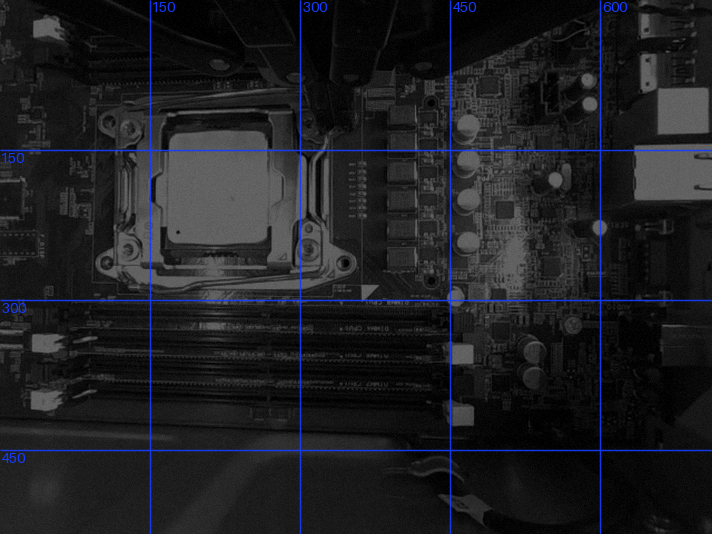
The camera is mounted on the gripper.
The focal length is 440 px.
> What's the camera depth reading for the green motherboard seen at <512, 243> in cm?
16.3 cm
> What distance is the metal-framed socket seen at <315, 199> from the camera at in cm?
16.5 cm
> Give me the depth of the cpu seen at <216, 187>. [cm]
16.5 cm
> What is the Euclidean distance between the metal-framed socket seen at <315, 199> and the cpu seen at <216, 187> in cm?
3.8 cm
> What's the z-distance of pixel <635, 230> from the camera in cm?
15.8 cm
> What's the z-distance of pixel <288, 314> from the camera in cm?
16.8 cm
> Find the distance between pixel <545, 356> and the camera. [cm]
15.3 cm
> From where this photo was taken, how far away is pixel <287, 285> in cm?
16.9 cm
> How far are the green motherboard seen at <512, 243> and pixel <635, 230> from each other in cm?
4.4 cm
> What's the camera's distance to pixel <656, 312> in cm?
15.5 cm
